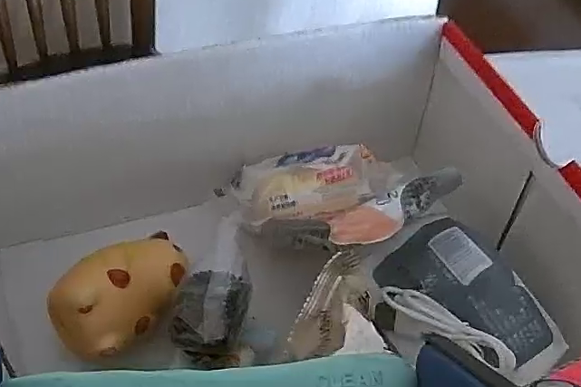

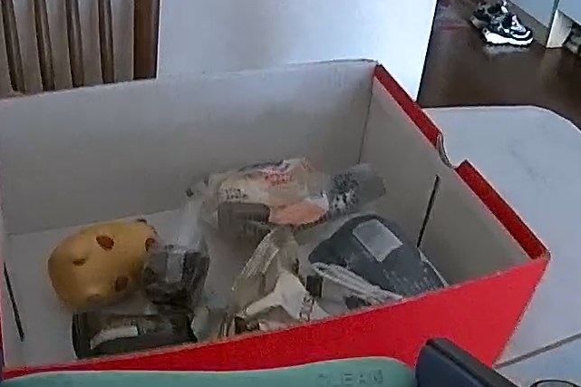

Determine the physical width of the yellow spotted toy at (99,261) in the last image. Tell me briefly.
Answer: 66 millimeters wide.
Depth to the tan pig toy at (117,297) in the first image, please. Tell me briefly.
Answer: Somewhere near 306 millimeters.
